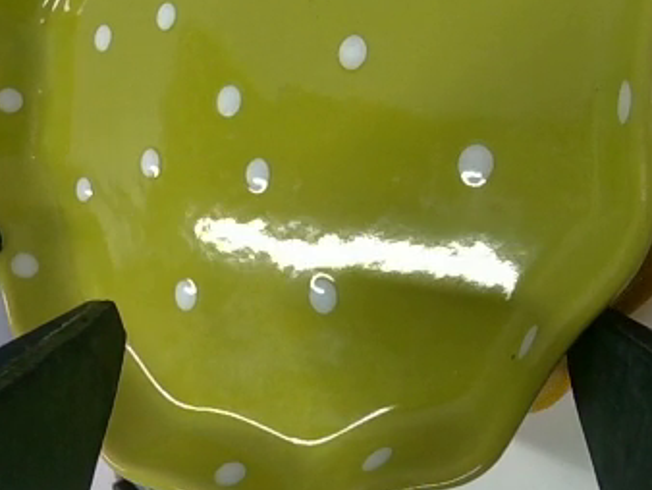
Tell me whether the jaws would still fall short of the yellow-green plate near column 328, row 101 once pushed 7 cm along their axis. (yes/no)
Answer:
No
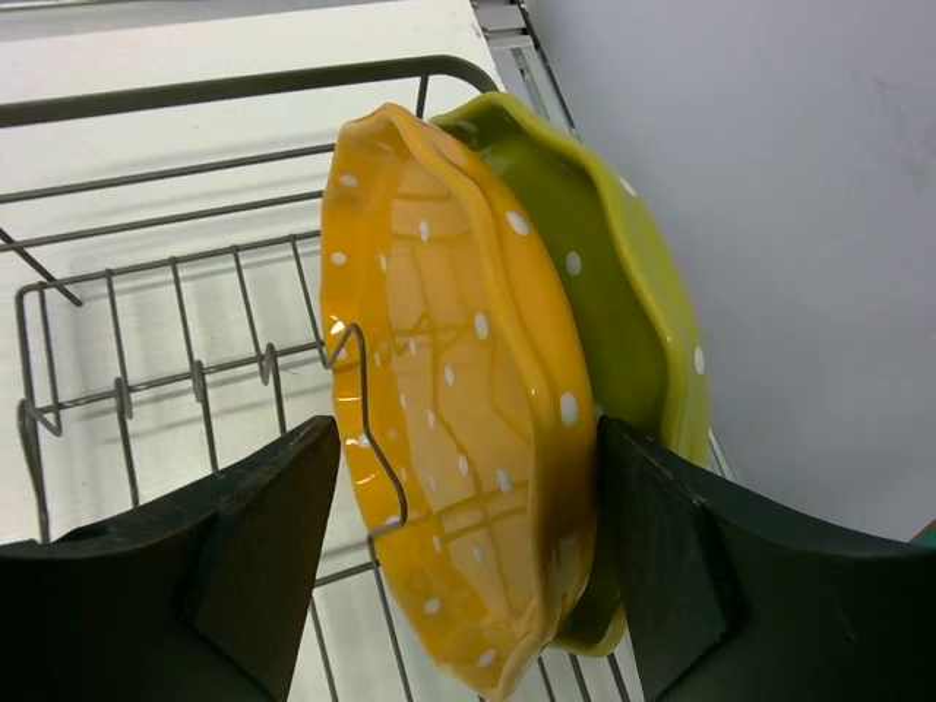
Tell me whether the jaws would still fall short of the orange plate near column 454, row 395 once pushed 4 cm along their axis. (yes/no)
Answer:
No
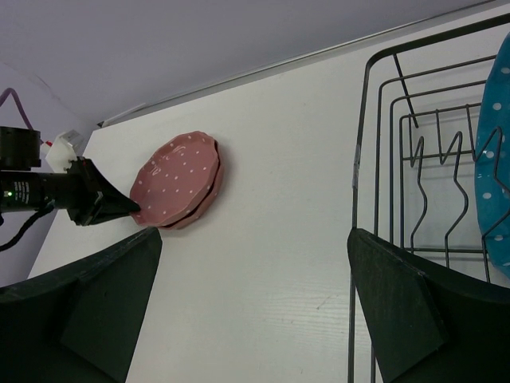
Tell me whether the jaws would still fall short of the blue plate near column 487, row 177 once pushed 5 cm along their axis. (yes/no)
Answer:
Yes
